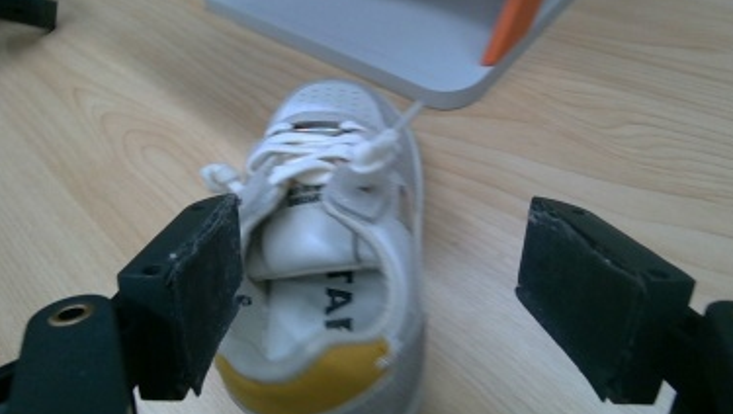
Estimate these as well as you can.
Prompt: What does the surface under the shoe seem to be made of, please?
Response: It seems to be made of wood, or a material with a wood-grain finish.

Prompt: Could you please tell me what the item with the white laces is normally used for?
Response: Wearing on a foot

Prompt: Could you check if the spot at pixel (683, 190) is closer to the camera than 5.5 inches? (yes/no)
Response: No

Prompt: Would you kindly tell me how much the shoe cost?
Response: I'm sorry, but I can't tell the shoe's price from the photo.

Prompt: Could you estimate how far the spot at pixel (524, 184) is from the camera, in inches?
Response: ~7.6 inches

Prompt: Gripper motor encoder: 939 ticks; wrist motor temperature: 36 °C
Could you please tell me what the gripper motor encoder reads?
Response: The gripper motor encoder reads 939 ticks.

